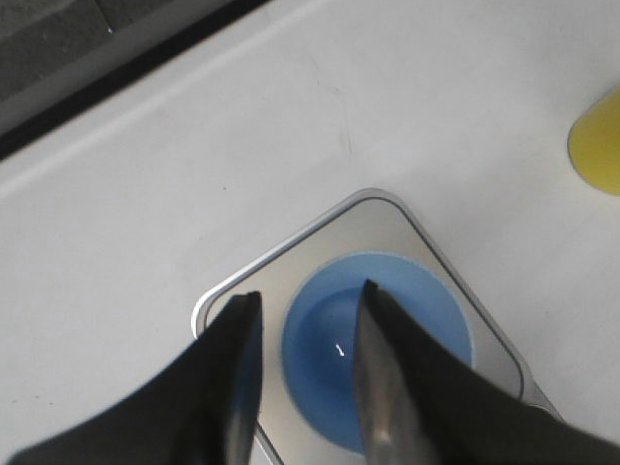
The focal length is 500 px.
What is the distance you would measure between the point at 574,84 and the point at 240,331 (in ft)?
1.142

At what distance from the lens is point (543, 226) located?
32.7 centimetres

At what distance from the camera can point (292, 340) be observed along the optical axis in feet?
0.637

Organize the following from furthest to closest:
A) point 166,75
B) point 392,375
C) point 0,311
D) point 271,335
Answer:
1. point 166,75
2. point 0,311
3. point 271,335
4. point 392,375

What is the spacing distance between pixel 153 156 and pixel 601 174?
289mm

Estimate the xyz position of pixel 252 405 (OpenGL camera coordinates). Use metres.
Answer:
(-0.012, -0.036, -0.105)

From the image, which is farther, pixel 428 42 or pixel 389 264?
pixel 428 42

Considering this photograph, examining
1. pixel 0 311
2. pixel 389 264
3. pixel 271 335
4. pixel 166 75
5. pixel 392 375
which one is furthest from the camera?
pixel 166 75

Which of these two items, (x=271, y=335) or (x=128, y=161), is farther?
(x=128, y=161)

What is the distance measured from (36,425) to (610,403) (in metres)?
0.335

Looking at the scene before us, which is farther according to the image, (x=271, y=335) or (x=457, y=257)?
(x=457, y=257)

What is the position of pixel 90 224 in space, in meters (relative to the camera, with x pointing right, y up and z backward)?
(-0.139, 0.005, -0.317)

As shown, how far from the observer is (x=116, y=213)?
319 millimetres

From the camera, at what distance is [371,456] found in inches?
3.98

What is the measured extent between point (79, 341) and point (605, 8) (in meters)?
0.432

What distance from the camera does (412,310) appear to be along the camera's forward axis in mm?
204

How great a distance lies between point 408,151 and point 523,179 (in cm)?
7.8

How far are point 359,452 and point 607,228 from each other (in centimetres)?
24.1

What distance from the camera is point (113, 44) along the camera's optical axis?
30.5 cm

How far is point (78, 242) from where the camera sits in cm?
31.4

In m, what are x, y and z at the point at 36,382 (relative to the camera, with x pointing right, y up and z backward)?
(-0.159, -0.087, -0.295)

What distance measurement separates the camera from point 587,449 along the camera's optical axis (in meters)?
0.062

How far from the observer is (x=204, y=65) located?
346mm
